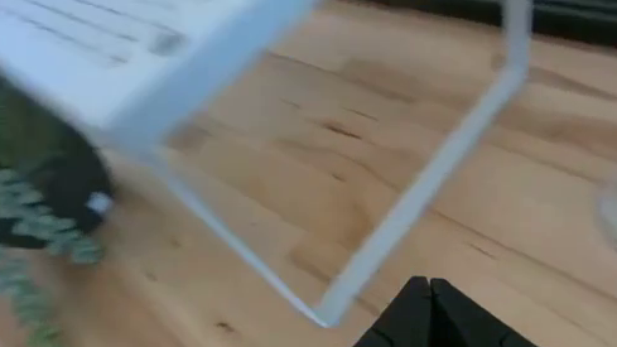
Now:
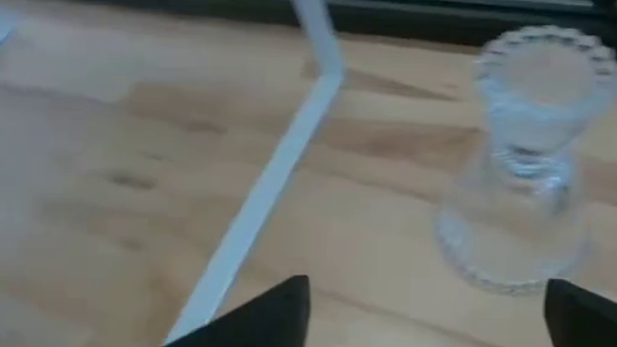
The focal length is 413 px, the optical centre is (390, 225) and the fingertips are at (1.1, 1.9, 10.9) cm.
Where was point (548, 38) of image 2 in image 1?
out of view
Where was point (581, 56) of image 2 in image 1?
out of view
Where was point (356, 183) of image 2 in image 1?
[530, 160]
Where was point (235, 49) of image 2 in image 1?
[433, 39]
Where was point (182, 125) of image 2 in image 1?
[382, 93]
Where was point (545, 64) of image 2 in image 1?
out of view
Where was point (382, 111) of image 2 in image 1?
[558, 104]
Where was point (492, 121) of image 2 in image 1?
out of view
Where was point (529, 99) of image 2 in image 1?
out of view
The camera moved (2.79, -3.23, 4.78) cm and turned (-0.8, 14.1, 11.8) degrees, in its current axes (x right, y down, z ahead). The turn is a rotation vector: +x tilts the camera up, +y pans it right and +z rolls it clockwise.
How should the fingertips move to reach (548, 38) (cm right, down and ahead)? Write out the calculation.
In image 1: out of view, so can't triangulate
Depth ≈ 12.3 cm
Right of the camera = (x - centre x) * depth / focal length = (548 - 390) * 12.3 / 413 = 4.7 cm
Down from the camera = (y - centre y) * depth / focal length = (38 - 225) * 12.3 / 413 = -5.6 cm
Offset = (right, down, depth) - fingertips = (4.7, -5.6, 12.3) - (1.1, 1.9, 10.9) = (3.6, -7.5, 1.4) cm
Between the fingers? no
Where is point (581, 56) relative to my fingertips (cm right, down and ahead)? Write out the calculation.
In image 1: out of view, so can't triangulate
Depth ≈ 12.1 cm
Right of the camera = (x - centre x) * depth / focal length = (581 - 390) * 12.1 / 413 = 5.6 cm
Down from the camera = (y - centre y) * depth / focal length = (56 - 225) * 12.1 / 413 = -5.0 cm
Offset = (right, down, depth) - fingertips = (5.6, -5.0, 12.1) - (1.1, 1.9, 10.9) = (4.5, -6.9, 1.2) cm
Between the fingers? no
